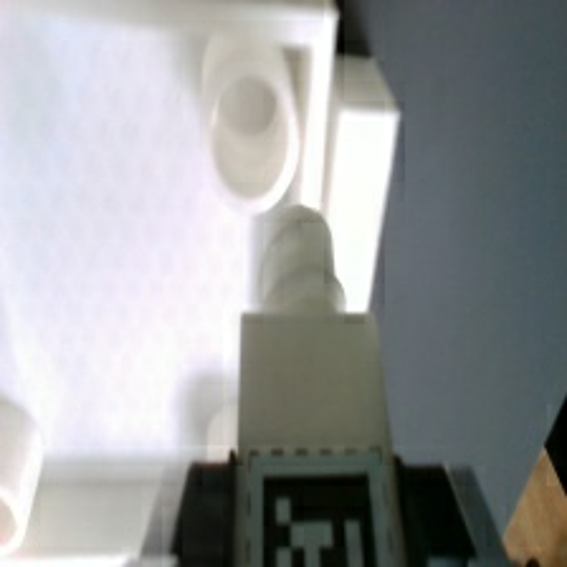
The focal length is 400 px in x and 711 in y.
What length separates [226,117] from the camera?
150 mm

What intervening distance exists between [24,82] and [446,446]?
240 mm

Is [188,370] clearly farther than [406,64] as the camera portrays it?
Yes

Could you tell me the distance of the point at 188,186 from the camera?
0.165m

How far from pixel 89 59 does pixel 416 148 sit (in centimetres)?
13.1

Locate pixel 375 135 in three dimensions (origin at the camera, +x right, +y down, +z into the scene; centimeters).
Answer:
(3.0, -2.8, 13.7)

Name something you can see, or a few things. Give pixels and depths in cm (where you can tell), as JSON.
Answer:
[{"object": "raised round corner socket", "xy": [249, 115], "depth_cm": 15.2}, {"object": "square table slab", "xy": [102, 279], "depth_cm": 17.5}, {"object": "leg", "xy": [310, 380]}, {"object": "short round peg", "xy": [305, 254]}]

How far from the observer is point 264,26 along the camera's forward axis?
0.117 meters

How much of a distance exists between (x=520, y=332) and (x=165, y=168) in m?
0.192

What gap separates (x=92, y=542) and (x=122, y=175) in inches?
4.38

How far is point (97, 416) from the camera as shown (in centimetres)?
20.3

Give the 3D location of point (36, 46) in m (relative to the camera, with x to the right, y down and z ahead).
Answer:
(-0.086, -0.045, 0.138)

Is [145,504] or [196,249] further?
[145,504]

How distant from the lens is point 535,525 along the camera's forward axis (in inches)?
73.78

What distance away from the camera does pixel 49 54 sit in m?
0.139

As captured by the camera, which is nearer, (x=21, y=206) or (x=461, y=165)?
(x=21, y=206)

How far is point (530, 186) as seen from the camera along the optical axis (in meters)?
0.188

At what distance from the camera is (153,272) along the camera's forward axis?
177 mm
